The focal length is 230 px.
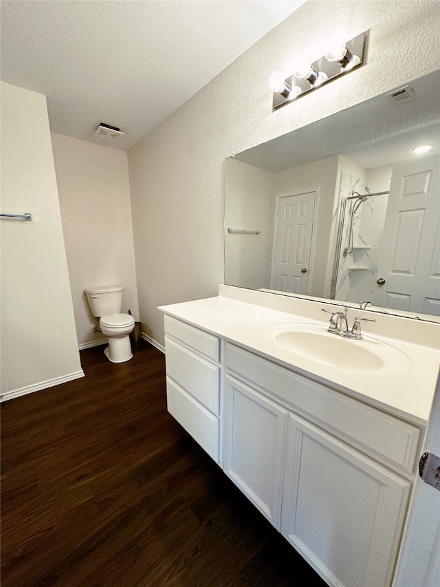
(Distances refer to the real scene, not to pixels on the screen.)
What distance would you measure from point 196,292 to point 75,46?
1721 millimetres

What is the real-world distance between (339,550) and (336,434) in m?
0.39

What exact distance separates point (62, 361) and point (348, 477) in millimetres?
2370

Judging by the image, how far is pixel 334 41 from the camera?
102 cm

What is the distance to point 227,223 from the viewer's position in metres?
1.67

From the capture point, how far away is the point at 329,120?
43.4 inches

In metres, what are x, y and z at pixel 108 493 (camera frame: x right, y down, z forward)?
(-0.57, 1.02, 1.19)

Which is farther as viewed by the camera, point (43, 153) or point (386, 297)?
point (43, 153)

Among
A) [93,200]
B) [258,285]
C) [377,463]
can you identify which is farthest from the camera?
[93,200]

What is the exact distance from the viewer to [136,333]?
3.06 m

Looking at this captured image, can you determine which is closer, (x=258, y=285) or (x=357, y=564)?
(x=357, y=564)

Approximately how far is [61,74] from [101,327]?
6.59 ft

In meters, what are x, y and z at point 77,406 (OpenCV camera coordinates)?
(-1.14, 0.90, 1.85)

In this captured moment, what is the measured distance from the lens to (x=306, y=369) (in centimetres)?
74

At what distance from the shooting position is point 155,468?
132 centimetres

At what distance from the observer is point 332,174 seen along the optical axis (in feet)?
3.85

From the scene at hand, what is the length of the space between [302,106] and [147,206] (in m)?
1.87

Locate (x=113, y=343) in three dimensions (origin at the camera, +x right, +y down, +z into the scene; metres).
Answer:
(-1.15, 0.53, 2.50)

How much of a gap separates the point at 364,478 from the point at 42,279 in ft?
7.86

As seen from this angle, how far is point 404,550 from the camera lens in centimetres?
43

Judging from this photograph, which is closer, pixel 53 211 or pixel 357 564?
pixel 357 564

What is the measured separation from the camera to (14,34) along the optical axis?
4.20ft

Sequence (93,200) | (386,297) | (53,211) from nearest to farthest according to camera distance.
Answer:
1. (386,297)
2. (53,211)
3. (93,200)
